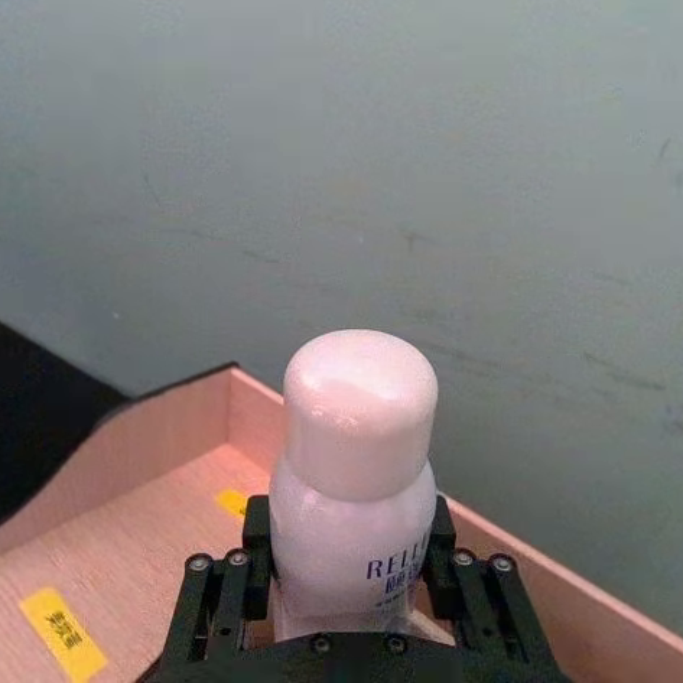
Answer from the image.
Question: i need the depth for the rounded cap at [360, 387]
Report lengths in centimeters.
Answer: 11.5

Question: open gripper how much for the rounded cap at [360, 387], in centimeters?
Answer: 3.1

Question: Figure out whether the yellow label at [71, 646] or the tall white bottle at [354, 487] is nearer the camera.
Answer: tall white bottle

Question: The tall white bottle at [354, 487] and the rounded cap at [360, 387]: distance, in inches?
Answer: 0.9

